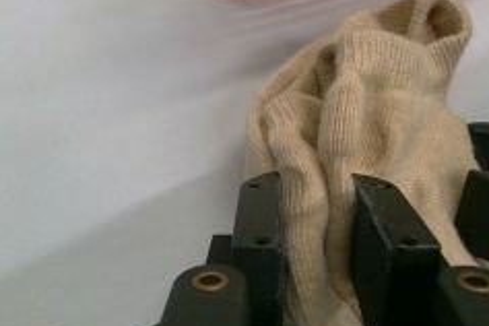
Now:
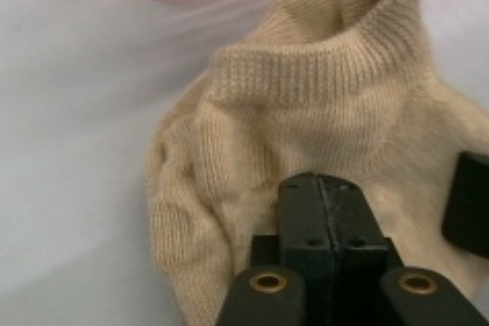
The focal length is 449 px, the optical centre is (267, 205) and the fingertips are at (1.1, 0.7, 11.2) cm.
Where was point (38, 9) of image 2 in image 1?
out of view
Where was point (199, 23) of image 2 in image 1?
[262, 21]
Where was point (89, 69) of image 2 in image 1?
[171, 53]
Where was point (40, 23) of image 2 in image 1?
[130, 10]
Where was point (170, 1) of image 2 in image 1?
out of view
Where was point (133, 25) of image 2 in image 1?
[206, 18]
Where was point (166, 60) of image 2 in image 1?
[236, 50]
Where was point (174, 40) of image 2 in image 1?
[241, 33]
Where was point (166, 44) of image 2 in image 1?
[234, 37]
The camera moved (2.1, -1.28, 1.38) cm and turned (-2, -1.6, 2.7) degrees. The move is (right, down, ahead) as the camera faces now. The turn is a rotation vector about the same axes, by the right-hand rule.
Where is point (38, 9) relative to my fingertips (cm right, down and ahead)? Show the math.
Same point in image 1: out of view, so can't triangulate
Depth by eye ~ 12.3 cm
Right of the camera = (x - centre x) * depth / focal length = (38 - 267) * 12.3 / 449 = -6.3 cm
Down from the camera = (y - centre y) * depth / focal length = (9 - 205) * 12.3 / 449 = -5.4 cm
From the fingertips = (right, down, depth) - fingertips = (-6.3, -5.4, 12.3) - (1.1, 0.7, 11.2) = (-7.4, -6.1, 1.1) cm
Between the fingers? no
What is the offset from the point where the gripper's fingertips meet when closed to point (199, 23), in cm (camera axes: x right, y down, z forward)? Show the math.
Same point in image 1: (262, 21)
Lens distortion: small
Corrected for the turn = (262, 21) rotated by (2, 1.6, -2.7) degrees = (265, 3)
Shift in x = 265 - 199 = 66 px
Pixels from centre = 265 - 267 = -2 px
Depth = (focal length * move right - pixels from centre * move ahead) / shift = (449 * 2.1 - (-2) * 1.38) / 66 = (942.9 - (-2.76)) / 66 = 945.66 / 66 = 14.3 cm
Right of the camera = (x - centre x) * depth / focal length = (199 - 267) * 14.3 / 449 = -2.2 cm
Down from the camera = (y - centre y) * depth / focal length = (23 - 205) * 14.3 / 449 = -5.8 cm
From the fingertips = (right, down, depth) - fingertips = (-2.2, -5.8, 14.3) - (1.1, 0.7, 11.2) = (-3.3, -6.5, 3.1) cm
Between the fingers? no
